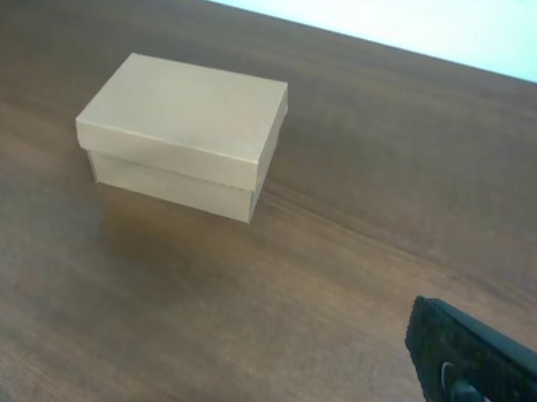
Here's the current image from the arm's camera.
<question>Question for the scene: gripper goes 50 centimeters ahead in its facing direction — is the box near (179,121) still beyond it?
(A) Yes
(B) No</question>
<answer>(B) No</answer>
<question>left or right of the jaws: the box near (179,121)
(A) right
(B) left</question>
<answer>(B) left</answer>
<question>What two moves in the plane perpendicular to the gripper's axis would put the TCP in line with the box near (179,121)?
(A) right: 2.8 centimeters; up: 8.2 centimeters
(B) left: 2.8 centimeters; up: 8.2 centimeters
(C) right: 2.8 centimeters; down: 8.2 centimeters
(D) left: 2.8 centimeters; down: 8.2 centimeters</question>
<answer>(D) left: 2.8 centimeters; down: 8.2 centimeters</answer>
